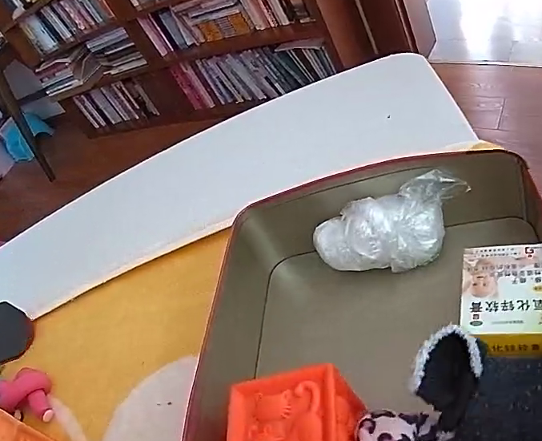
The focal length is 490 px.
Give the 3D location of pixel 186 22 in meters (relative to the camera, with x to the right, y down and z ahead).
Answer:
(-0.336, -0.780, 1.785)

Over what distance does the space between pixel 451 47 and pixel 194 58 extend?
99.7 centimetres

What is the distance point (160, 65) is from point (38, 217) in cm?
97.4

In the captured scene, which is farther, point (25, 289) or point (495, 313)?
point (25, 289)

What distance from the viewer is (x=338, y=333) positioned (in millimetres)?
280

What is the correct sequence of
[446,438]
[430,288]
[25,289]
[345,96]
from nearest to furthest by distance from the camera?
[446,438]
[430,288]
[345,96]
[25,289]

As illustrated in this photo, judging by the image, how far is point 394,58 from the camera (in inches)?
19.69

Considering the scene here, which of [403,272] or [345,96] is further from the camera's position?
[345,96]

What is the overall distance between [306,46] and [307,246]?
147.1 cm

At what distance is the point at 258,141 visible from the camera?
0.49 meters

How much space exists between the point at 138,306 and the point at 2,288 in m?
0.30

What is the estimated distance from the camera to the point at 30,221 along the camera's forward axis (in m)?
2.31

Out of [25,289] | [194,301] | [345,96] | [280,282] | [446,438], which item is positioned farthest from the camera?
[25,289]

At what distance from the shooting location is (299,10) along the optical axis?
5.102 feet

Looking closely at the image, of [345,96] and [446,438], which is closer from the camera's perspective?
[446,438]

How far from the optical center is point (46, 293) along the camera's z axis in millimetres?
493

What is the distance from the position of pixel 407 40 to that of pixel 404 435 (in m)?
1.70

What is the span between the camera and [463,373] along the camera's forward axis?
0.18 m

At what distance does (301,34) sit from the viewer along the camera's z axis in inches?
62.48

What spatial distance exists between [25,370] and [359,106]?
0.39 metres

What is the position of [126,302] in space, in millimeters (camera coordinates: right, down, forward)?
(-123, 65, 401)

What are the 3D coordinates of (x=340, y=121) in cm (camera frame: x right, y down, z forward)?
(6.2, -9.4, 45.3)

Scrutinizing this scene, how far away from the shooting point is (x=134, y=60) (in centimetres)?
203.4
